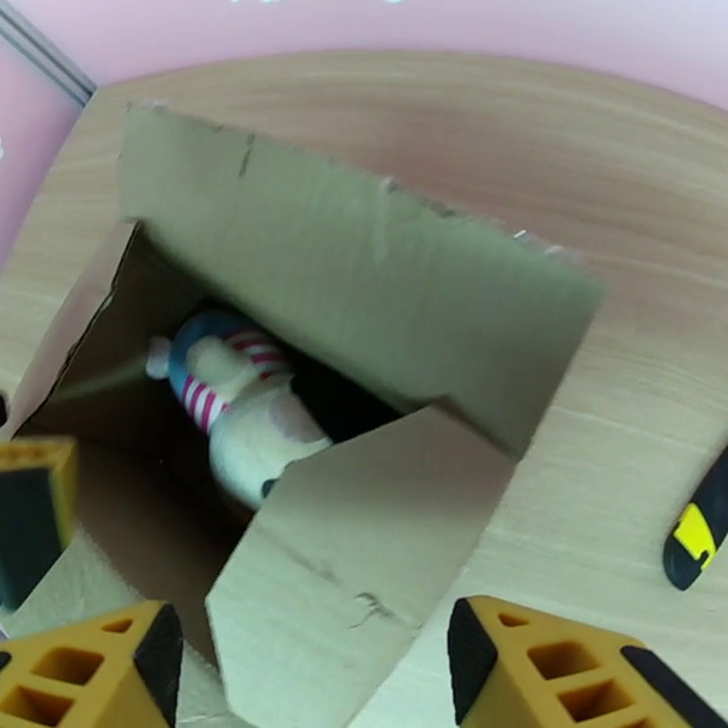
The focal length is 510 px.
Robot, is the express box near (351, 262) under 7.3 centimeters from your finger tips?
No.
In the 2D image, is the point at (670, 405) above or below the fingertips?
Above.
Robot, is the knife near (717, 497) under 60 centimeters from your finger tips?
Yes.
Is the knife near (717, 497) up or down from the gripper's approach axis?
Down.
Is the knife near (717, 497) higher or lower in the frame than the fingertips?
Higher.
